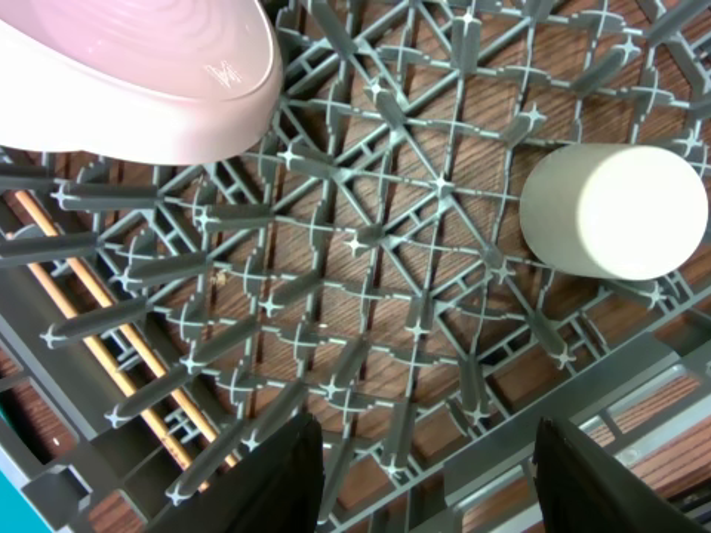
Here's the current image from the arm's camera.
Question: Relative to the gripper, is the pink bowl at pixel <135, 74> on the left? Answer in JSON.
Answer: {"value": true}

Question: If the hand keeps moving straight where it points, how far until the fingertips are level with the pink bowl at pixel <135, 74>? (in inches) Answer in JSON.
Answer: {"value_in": 4.5}

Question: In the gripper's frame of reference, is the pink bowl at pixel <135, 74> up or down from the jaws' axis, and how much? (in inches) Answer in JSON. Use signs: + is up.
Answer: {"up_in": 2.5}

